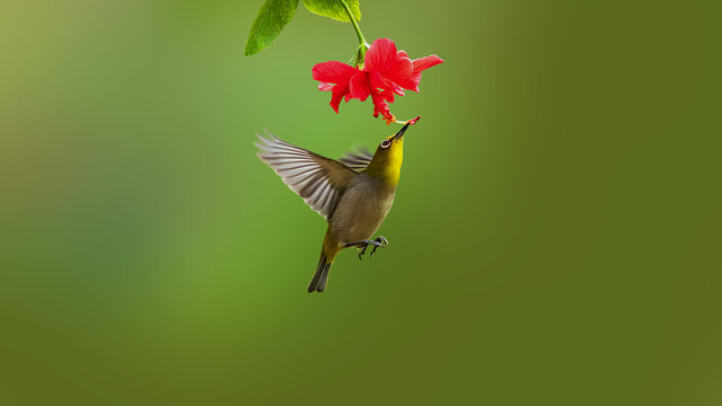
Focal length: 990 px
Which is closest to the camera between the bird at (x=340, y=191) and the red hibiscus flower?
Going with the red hibiscus flower.
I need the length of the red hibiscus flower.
About 0.061 metres, I think.
